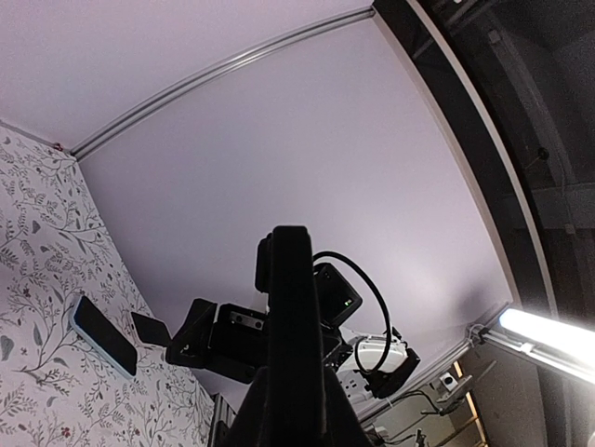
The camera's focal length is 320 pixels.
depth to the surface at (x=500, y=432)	3.068 m.
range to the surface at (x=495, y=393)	3.180 m.
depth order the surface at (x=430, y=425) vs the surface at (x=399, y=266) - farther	The surface at (x=430, y=425).
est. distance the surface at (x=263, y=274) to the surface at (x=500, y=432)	4.969 m.
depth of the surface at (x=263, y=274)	0.269 m.
